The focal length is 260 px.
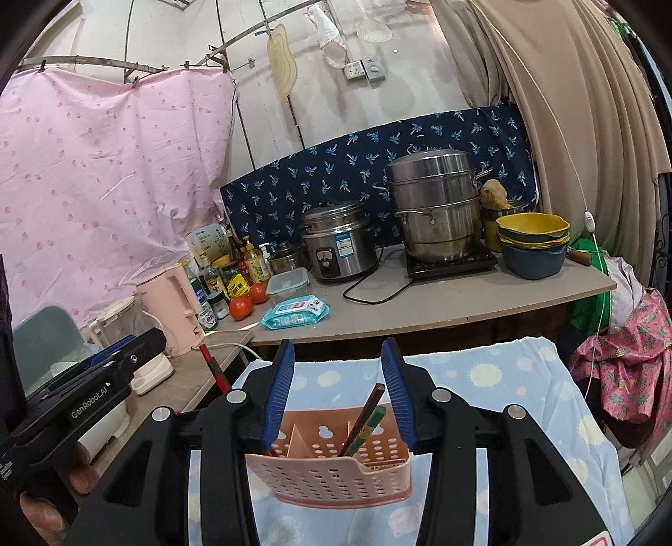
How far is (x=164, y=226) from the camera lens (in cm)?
86.0

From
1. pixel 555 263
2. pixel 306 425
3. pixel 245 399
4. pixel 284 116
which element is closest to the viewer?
pixel 245 399

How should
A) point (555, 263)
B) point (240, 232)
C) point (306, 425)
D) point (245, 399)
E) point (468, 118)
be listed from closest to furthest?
point (245, 399)
point (306, 425)
point (555, 263)
point (468, 118)
point (240, 232)

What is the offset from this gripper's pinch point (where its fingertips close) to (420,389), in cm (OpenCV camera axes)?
(2.7, 0.1, -4.8)

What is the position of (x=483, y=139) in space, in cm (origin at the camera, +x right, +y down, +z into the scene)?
(58.6, -57.4, 81.3)

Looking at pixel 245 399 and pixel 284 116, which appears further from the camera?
pixel 284 116

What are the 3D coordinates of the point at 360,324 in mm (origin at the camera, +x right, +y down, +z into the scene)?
(54, 103, 631)

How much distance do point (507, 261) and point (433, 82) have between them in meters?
0.876

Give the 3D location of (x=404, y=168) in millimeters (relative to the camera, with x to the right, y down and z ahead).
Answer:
(185, -319, 664)

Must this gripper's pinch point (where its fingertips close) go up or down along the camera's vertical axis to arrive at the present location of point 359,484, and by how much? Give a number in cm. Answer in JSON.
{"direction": "down", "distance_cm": 18.1}

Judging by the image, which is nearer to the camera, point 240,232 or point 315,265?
point 315,265

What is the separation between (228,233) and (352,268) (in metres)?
0.597

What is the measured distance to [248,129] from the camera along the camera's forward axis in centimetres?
111.6

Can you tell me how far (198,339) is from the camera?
684 millimetres

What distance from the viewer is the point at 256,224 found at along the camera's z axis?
122.8cm

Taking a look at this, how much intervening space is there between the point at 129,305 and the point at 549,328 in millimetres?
1202

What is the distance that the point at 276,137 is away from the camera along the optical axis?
111.2cm

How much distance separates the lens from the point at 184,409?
16.46 inches

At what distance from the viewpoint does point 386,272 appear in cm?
89.6

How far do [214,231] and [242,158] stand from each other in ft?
1.350

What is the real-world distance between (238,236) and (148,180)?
56.2 cm

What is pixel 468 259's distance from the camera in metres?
0.702

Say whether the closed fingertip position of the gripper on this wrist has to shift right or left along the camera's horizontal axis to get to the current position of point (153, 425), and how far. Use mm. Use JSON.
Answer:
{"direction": "left", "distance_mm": 58}

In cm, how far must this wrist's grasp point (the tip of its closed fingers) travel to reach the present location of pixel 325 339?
51.0

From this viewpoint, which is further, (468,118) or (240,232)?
(240,232)

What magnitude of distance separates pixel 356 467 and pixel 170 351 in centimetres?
66.0

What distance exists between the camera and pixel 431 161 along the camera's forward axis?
0.610 meters
